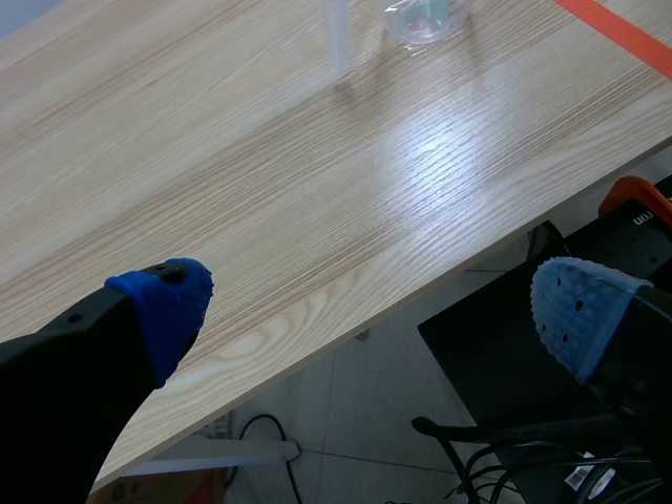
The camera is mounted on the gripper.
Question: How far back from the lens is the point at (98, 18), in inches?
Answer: Roughly 19.8 inches.

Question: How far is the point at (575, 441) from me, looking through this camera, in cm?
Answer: Roughly 38.4 centimetres.

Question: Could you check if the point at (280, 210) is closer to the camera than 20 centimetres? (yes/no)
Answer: No.

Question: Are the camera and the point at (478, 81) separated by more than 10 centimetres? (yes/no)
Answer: Yes.

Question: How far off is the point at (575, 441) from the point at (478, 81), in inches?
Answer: Roughly 13.2 inches.

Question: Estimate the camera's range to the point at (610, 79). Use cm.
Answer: Roughly 29.0 centimetres.

